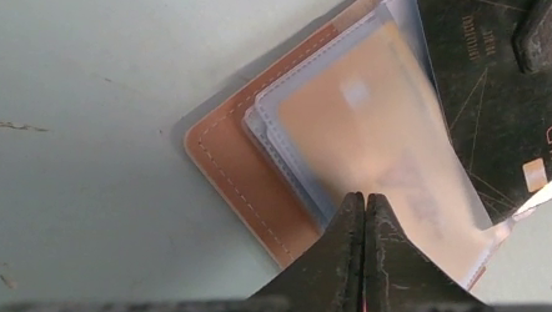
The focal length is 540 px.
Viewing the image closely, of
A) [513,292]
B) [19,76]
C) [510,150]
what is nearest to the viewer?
[19,76]

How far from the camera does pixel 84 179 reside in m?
0.132

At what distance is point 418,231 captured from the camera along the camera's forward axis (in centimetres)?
16.4

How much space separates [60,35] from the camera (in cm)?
13.2

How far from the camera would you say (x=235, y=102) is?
0.148 m

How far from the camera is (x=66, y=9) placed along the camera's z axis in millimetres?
133

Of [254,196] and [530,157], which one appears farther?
[530,157]

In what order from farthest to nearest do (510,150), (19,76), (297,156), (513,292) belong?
1. (513,292)
2. (510,150)
3. (297,156)
4. (19,76)

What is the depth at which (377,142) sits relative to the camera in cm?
15.9

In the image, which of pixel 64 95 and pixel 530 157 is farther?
pixel 530 157

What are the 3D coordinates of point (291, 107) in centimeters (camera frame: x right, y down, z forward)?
(0.5, -1.3, 14.9)

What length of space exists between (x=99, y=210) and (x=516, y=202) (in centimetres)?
13.3

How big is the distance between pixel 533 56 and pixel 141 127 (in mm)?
123

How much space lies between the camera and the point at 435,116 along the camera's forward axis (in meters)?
0.170

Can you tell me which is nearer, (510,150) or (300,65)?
(300,65)

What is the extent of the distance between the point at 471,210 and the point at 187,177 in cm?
9.5

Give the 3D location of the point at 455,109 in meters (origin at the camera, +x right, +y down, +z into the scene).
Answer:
(0.060, -0.016, 0.172)

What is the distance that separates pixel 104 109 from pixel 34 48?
0.019 meters

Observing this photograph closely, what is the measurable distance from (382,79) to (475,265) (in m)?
0.072

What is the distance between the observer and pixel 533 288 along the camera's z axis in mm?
203

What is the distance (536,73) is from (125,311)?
0.172 meters

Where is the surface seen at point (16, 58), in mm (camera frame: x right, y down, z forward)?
(-56, -22, 128)

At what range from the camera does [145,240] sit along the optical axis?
0.138 meters
